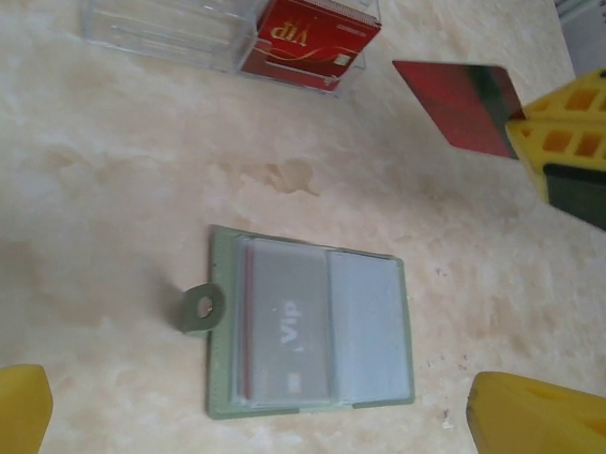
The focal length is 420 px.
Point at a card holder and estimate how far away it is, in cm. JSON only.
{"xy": [306, 334], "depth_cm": 25.5}
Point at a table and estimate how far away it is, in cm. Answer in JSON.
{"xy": [60, 190], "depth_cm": 20.9}
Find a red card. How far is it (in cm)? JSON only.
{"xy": [451, 102], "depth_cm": 20.1}
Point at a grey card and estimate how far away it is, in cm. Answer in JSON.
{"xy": [285, 334], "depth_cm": 24.7}
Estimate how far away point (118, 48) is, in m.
0.245
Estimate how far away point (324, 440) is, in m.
0.252
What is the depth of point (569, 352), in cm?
43.1
